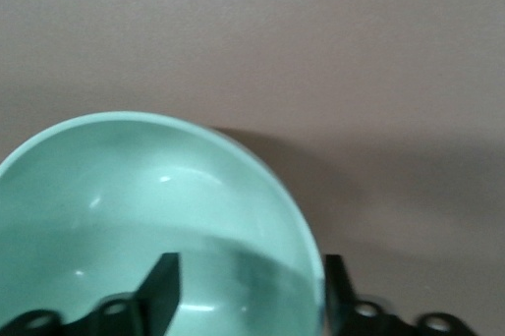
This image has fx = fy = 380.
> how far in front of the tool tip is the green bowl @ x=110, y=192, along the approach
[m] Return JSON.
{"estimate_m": 0.017}
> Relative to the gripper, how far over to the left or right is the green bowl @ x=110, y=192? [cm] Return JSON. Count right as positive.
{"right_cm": -6.8}
